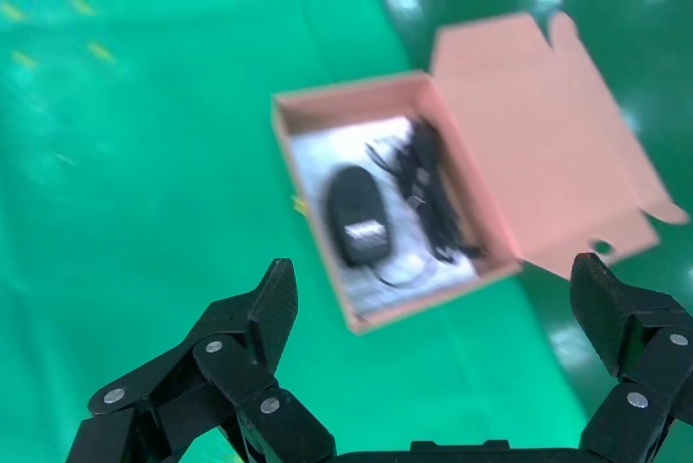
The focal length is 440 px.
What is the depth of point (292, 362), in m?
0.400
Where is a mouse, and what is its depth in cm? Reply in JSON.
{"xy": [358, 215], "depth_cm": 43.4}
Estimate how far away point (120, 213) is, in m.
0.397
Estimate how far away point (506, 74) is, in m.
0.518
